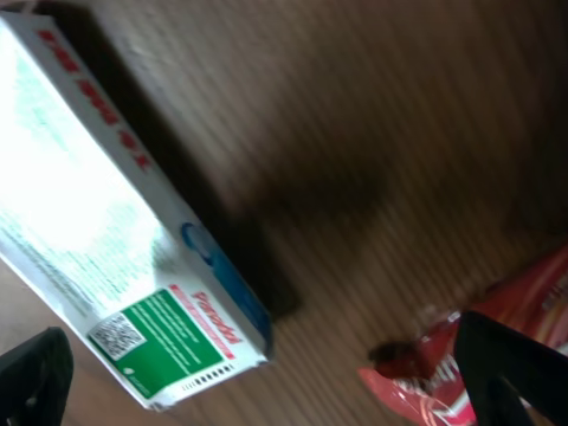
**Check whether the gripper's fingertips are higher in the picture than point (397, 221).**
no

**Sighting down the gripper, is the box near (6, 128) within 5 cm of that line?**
no

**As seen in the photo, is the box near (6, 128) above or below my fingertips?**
above

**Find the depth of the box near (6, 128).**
10.5 cm

